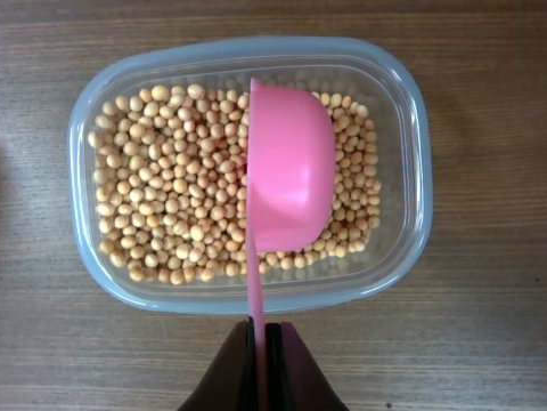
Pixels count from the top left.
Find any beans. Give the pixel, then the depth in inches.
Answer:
(166, 195), 7 in
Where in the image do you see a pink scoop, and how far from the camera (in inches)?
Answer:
(290, 171), 5 in
